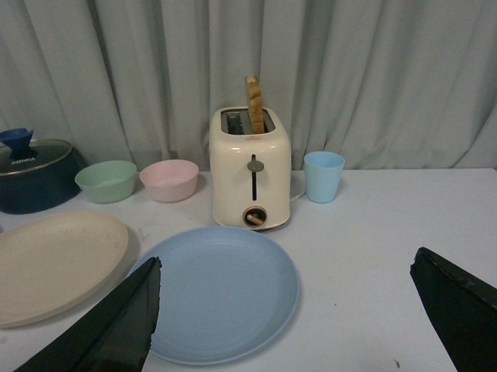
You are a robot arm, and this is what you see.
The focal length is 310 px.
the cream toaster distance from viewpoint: 45.4 centimetres
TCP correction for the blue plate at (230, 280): Left: 3.5 centimetres, down: 26.0 centimetres
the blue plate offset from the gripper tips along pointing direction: 23.6 centimetres
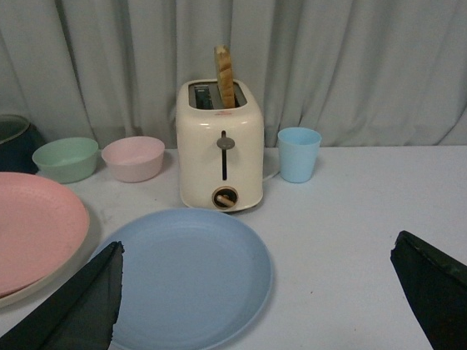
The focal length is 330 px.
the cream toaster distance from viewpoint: 45.5 centimetres
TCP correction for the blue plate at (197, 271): Left: 3.5 centimetres, down: 25.9 centimetres
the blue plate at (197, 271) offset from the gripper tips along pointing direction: 22.9 centimetres
